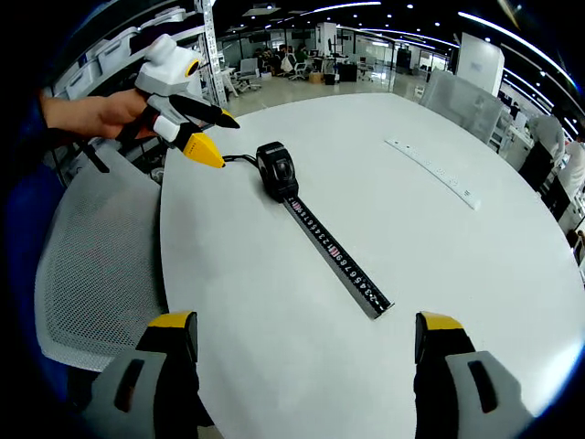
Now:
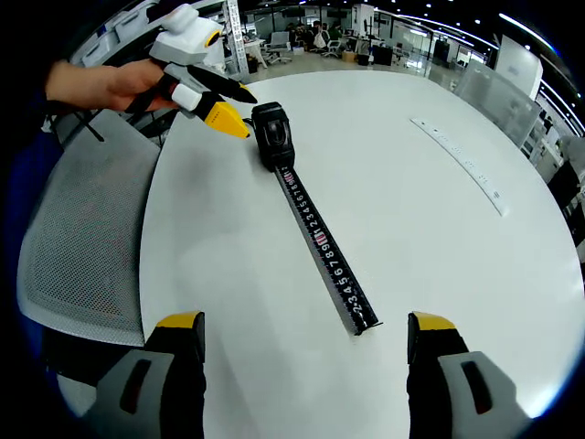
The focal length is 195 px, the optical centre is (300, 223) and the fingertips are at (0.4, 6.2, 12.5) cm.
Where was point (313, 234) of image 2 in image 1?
[327, 249]
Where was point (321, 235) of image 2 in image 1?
[334, 249]
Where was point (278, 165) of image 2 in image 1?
[285, 196]
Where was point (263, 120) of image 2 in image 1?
[271, 159]
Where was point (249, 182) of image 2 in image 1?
[262, 213]
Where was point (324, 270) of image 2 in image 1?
[342, 274]
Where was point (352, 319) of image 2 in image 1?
[371, 306]
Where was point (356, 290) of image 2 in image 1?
[370, 284]
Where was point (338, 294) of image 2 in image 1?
[357, 290]
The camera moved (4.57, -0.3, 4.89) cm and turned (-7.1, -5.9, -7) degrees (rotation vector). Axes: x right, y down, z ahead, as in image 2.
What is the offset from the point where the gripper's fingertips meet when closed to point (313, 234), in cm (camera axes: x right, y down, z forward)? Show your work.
In image 1: (327, 249)
Lens distortion: small
Corrected for the turn = (327, 249) rotated by (7.1, 5.9, 7) degrees = (345, 229)
Parallax in x = 345 − 313 = 32 px
Pixels from centre = 345 − 300 = 45 px
Depth = (focal length × move right − pixels from centre × move ahead) ÷ parallax = (195 × 4.57 − 45 × 4.89) ÷ 32 = (891.15 − 220.05) ÷ 32 = 671.1 ÷ 32 = 21.0 cm
Right of the camera = (x − centre x) × depth ÷ focal length = (313 − 300) × 21.0 ÷ 195 = 1.4 cm
Down from the camera = (y − centre y) × depth ÷ focal length = (234 − 223) × 21.0 ÷ 195 = 1.2 cm
From the fingertips = (right, down, depth) − fingertips = (1.4, 1.2, 21.0) − (0.4, 6.2, 12.5) = (1.0, -5.0, 8.5) cm
Between the fingers? no
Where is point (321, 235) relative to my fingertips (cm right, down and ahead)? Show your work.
In image 1: (334, 249)
Lens distortion: small
Corrected for the turn = (334, 249) rotated by (7.1, 5.9, 7) degrees = (353, 230)
Parallax in x = 353 − 321 = 32 px
Pixels from centre = 353 − 300 = 53 px
Depth = (focal length × move right − pixels from centre × move ahead) ÷ parallax = (195 × 4.57 − 53 × 4.89) ÷ 32 = (891.15 − 259.17) ÷ 32 = 631.98 ÷ 32 = 19.7 cm
Right of the camera = (x − centre x) × depth ÷ focal length = (321 − 300) × 19.7 ÷ 195 = 2.1 cm
Down from the camera = (y − centre y) × depth ÷ focal length = (235 − 223) × 19.7 ÷ 195 = 1.2 cm
From the fingertips = (right, down, depth) − fingertips = (2.1, 1.2, 19.7) − (0.4, 6.2, 12.5) = (1.7, -5.0, 7.2) cm
Between the fingers? no
